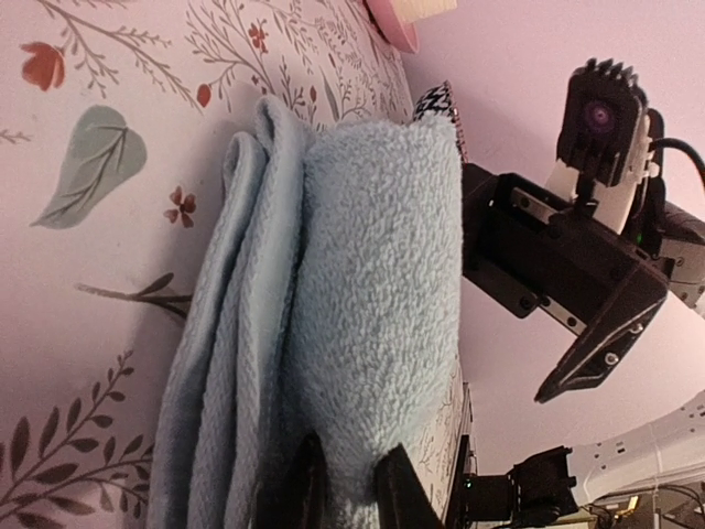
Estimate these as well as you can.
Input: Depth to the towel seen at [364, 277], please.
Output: 88 millimetres
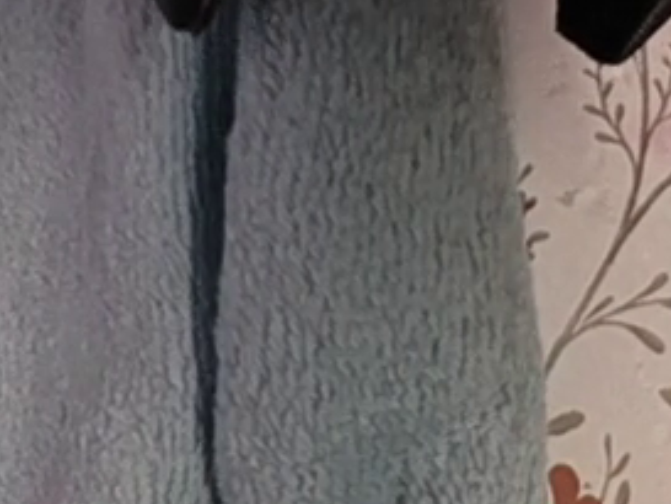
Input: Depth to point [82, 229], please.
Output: 118 millimetres
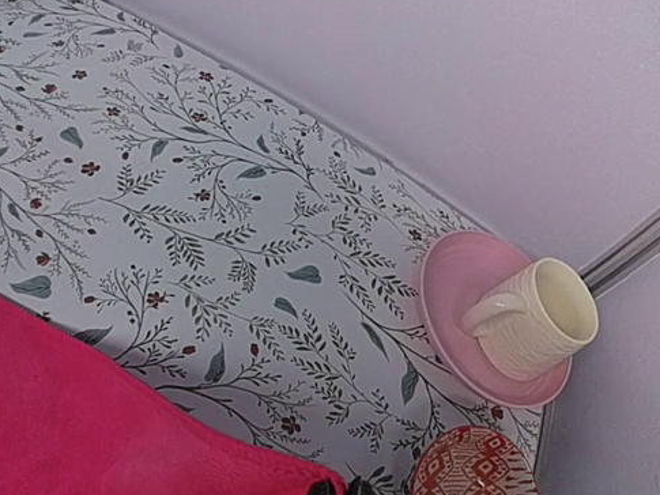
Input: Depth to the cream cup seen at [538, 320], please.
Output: 364 millimetres
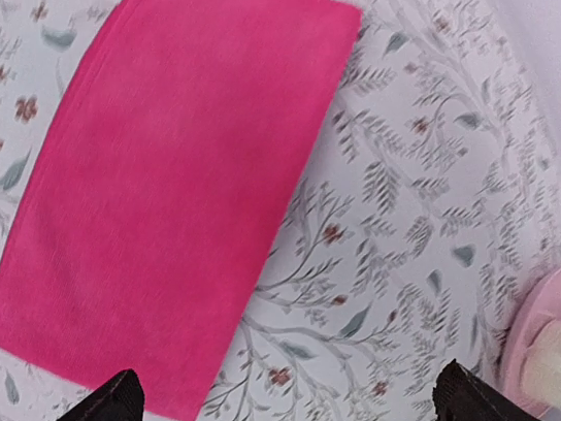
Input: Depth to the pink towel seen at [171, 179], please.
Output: 198 millimetres
